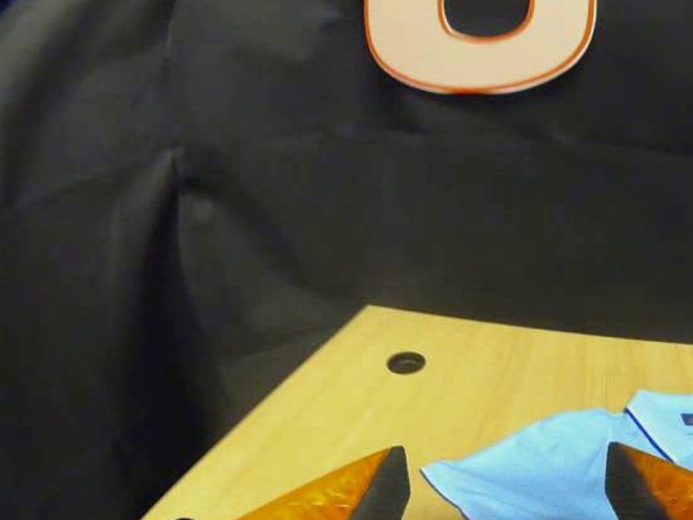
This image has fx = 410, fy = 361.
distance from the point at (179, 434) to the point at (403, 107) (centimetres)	65.7
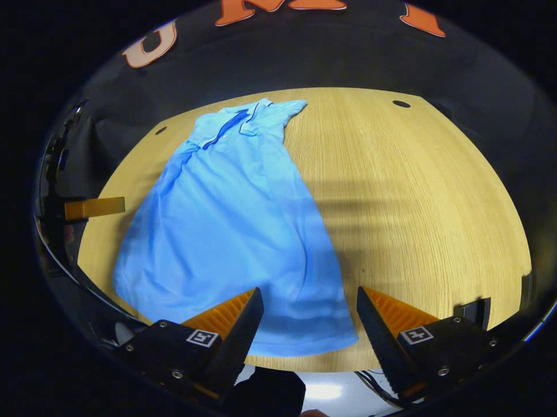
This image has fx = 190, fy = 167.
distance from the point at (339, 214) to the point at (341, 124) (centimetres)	22.9
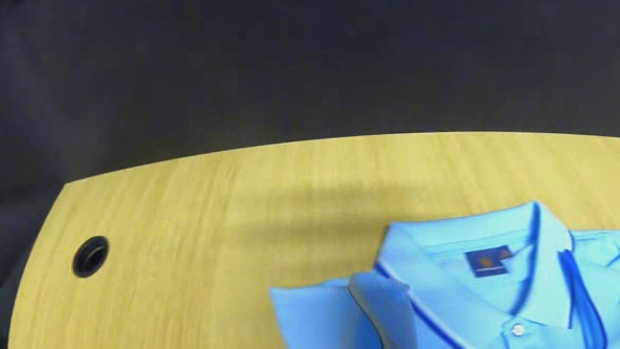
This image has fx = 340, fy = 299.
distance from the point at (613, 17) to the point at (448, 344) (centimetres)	36.3
